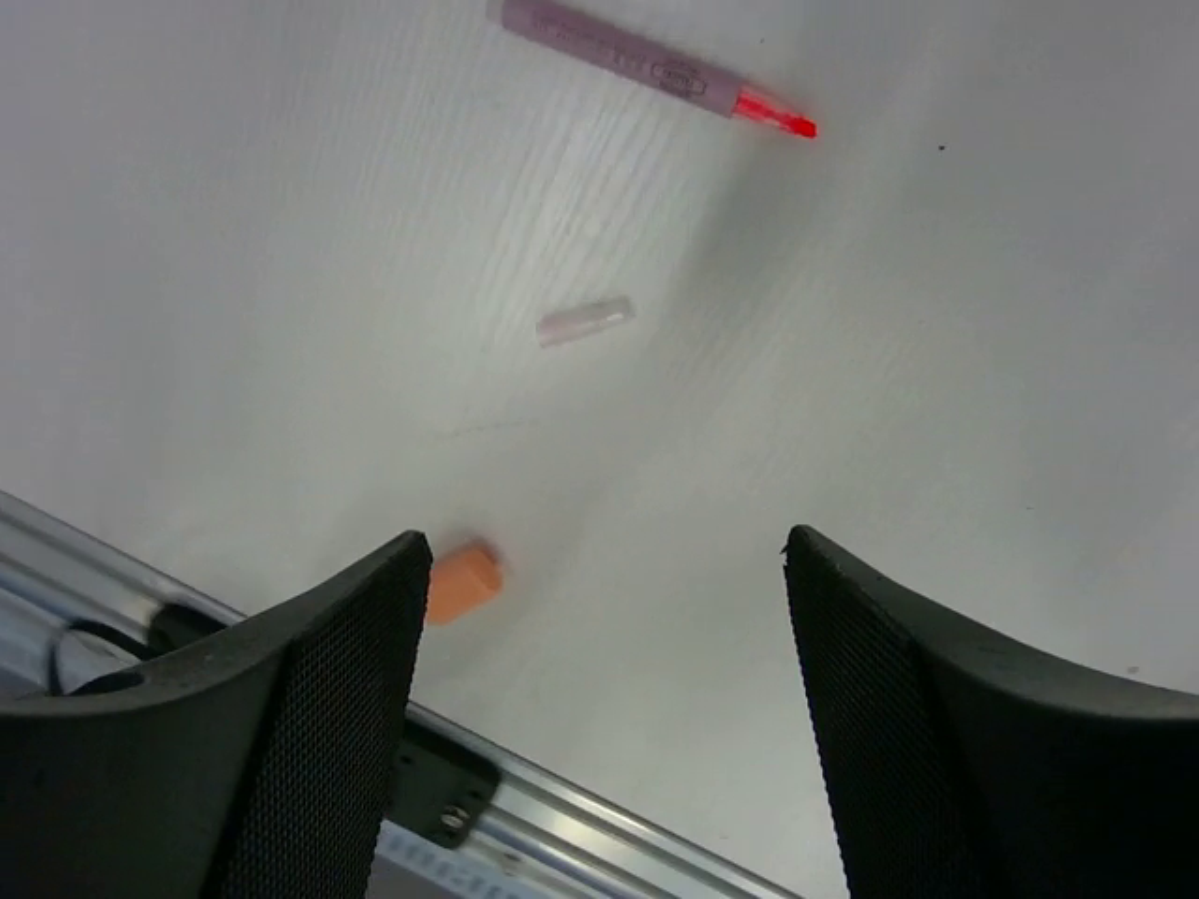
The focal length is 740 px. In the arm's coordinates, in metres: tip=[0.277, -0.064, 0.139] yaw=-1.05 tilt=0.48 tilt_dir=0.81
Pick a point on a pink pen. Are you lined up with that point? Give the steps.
Pink pen: pixel (647, 66)
Spot straight below the gripper: (659, 356)
Offset right in the image ≈ -0.005 m
Offset up in the image ≈ 0.094 m
Image right, in the arm's axes = (cos(yaw), sin(yaw)) = (cos(-1.05), sin(-1.05)) = (0.498, -0.867)
Image up, in the arm's axes = (-sin(yaw), cos(yaw)) = (0.867, 0.498)
Move = offset right × image right + offset up × image up = -0.005 × (0.498, -0.867) + 0.094 × (0.867, 0.498) = (0.079, 0.051) m
Goal = tip + move = (0.277, -0.064) + (0.079, 0.051) = (0.356, -0.013) m
Distance to move = √(0.079² + 0.051²) = 0.094 m
Lined up (within 0.02 m)? 0.094 ≥ 0.02, so no
